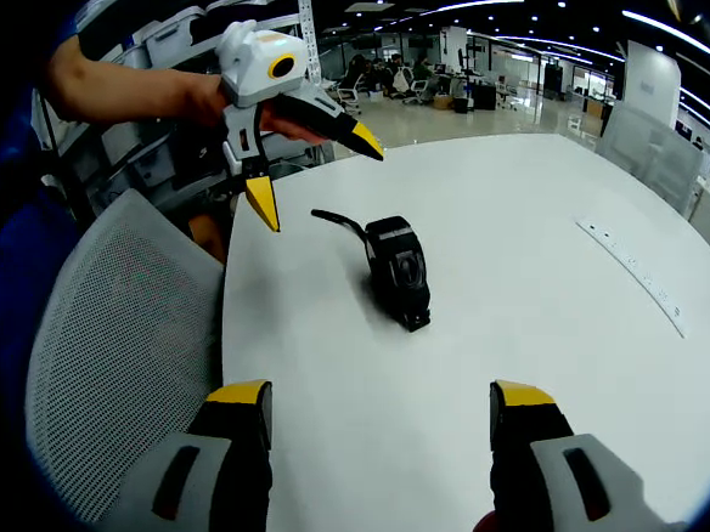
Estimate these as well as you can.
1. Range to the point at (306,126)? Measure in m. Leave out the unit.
0.240
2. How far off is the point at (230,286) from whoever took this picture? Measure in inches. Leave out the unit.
13.4
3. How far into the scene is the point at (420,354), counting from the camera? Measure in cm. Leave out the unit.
23.2
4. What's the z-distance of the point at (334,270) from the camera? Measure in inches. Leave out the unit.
13.0
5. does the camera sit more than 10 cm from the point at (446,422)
Yes.
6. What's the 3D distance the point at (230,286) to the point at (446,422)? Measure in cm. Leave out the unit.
31.8
